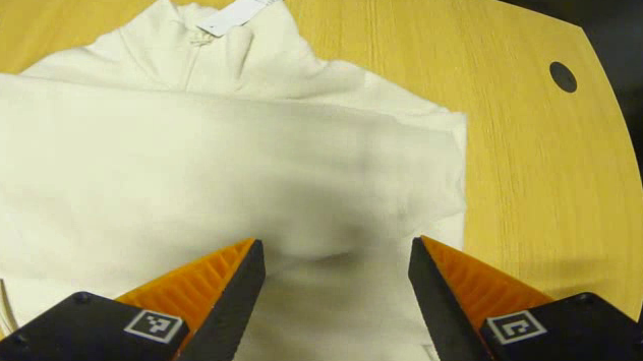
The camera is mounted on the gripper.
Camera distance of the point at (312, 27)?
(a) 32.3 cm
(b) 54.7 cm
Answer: a
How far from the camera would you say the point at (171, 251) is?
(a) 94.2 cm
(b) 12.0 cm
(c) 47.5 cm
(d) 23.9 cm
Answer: d
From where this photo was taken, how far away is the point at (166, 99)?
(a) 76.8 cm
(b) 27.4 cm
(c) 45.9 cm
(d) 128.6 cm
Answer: b
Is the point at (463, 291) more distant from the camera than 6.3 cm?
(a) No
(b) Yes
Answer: b
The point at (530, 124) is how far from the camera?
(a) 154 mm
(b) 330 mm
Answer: b
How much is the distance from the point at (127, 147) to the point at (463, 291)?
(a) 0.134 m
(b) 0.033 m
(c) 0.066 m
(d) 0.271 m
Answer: d
